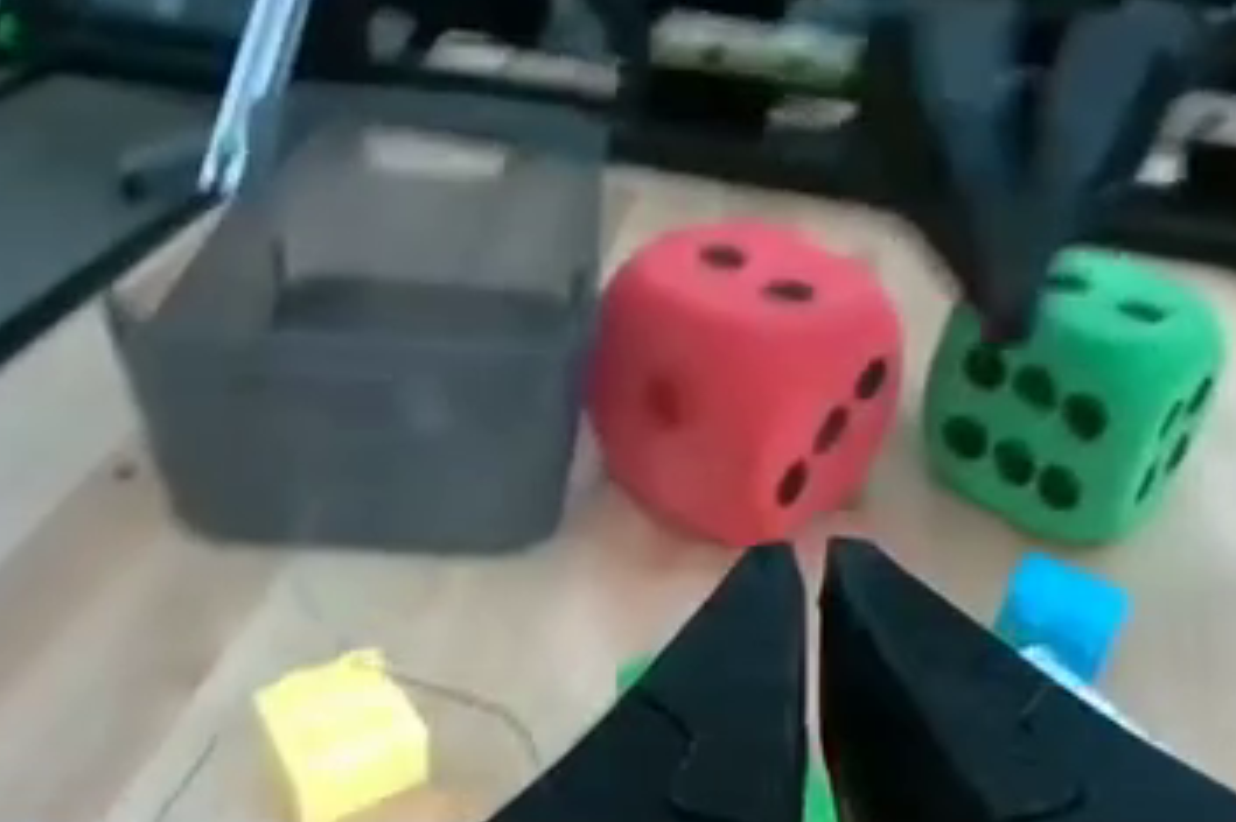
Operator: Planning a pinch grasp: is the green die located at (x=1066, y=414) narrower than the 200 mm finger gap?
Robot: yes
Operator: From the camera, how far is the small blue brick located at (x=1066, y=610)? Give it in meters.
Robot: 0.32 m
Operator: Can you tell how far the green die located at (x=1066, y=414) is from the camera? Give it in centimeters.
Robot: 37 cm
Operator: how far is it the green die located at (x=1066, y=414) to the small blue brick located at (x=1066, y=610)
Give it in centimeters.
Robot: 8 cm
